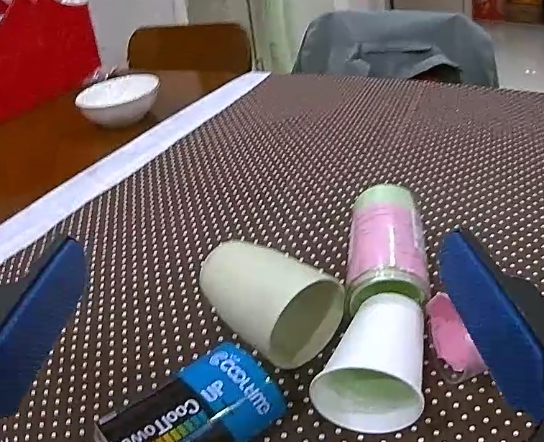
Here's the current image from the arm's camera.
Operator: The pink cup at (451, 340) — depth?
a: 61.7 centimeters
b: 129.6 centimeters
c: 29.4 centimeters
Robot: c: 29.4 centimeters
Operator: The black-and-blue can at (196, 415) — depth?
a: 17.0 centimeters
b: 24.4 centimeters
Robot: b: 24.4 centimeters
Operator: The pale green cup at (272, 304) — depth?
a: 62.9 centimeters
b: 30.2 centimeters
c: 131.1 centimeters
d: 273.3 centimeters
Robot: b: 30.2 centimeters
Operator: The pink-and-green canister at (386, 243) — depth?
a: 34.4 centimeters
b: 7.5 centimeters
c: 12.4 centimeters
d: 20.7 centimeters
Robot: a: 34.4 centimeters
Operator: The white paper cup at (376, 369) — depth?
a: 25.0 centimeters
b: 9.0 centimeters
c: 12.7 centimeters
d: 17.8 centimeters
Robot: a: 25.0 centimeters
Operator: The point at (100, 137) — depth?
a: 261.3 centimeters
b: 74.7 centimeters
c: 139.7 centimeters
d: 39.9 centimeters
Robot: b: 74.7 centimeters
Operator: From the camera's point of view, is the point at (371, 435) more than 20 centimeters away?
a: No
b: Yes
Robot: b: Yes
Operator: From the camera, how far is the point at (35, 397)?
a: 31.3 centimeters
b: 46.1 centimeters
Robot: a: 31.3 centimeters
